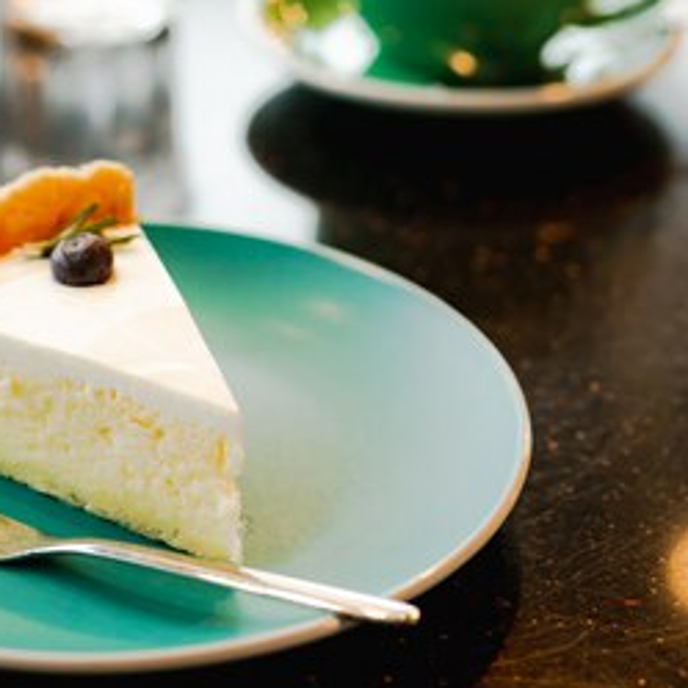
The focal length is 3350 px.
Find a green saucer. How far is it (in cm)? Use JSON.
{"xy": [368, 75], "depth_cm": 109.6}
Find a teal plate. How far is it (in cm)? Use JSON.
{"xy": [319, 468], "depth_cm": 83.8}
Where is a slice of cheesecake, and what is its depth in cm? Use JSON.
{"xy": [56, 357], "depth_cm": 83.6}
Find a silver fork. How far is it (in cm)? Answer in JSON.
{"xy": [31, 542], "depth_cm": 80.4}
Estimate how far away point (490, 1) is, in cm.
105.9
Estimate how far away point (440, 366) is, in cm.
87.7
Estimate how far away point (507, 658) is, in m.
0.79
